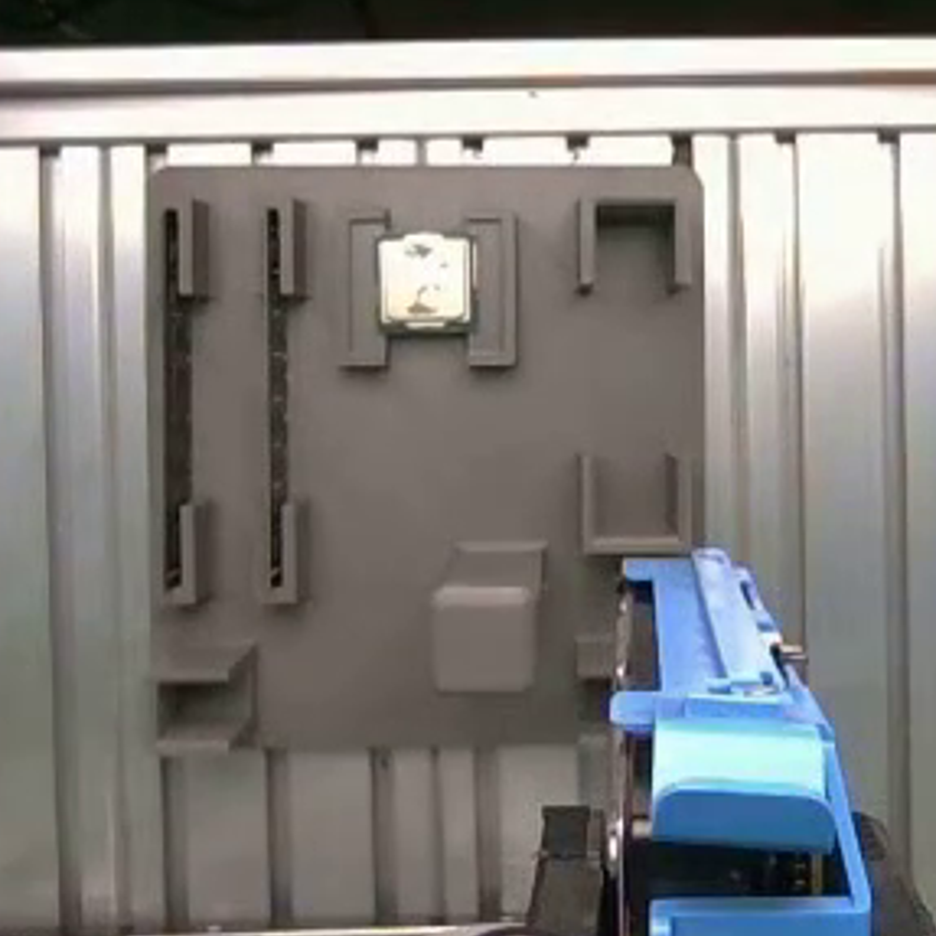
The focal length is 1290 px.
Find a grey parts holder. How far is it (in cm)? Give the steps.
Pixel: (425, 383)
Opposite edges: (427, 171), (427, 745)
Apparent span = 745 - 171 = 574 px
Actual span ≈ 21.5 cm
Depth = focal length × actual span / apparent span = 1290 × 21.5 / 574 = 48.3 cm
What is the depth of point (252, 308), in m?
0.474
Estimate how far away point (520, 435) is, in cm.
48.2
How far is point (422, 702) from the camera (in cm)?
48.4
